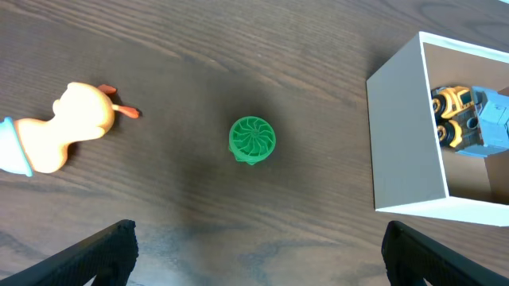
How far should the hand move laterally to line up with the box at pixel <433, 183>? Roughly is fine. Answer: 16 centimeters right, more or less.
How far should the hand move laterally to line up with the yellow duck toy at pixel <36, 140>? Roughly is fine. Answer: 19 centimeters left, more or less.
Along the gripper's forward direction, how far do the fingertips have left to the green round toy at pixel <251, 132>? Roughly is fine. Answer: Around 19 centimeters to go.
Quick check: fingertips to the yellow duck toy at pixel <36, 140>, along the approach axis, how far? Roughly is fine. Answer: 13 centimeters in the pointing direction.
